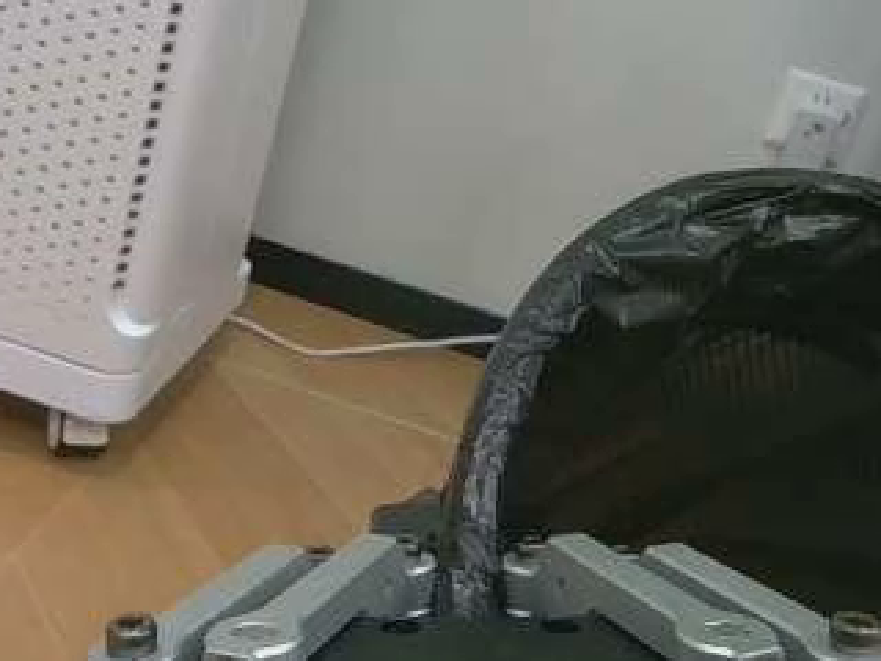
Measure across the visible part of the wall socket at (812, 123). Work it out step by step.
Real size ≈ 8.9 cm
Edge pixels: (774, 111), (852, 136)
Apparent size = √((852 - 774)² + (136 - 111)²) = 82 px
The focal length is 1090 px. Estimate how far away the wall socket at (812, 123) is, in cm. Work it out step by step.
Depth = focal length · real size / apparent size = 1090 · 8.9 / 82 = 118.3 cm
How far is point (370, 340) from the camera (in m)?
1.29
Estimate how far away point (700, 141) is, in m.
1.22
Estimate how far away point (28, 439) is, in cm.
90.1
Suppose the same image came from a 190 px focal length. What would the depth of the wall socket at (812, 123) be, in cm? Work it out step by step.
Depth = focal length · real size / apparent size = 190 · 8.9 / 82 = 20.6 cm
